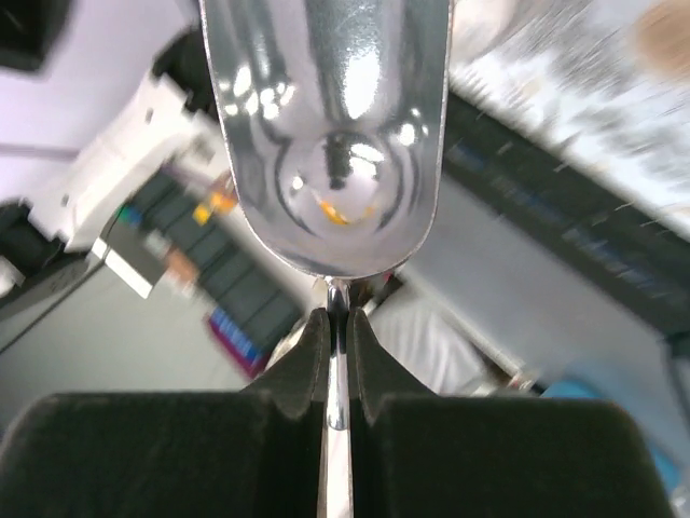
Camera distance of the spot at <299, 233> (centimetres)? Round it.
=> Approximately 12 centimetres
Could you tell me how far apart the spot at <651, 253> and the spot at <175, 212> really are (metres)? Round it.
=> Approximately 2.66 metres
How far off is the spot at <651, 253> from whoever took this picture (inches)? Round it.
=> Approximately 12 inches
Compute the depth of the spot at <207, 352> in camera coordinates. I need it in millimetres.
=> Approximately 2692 millimetres
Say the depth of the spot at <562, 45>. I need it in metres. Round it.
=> Approximately 0.25 metres
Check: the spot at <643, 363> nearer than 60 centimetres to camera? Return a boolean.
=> True
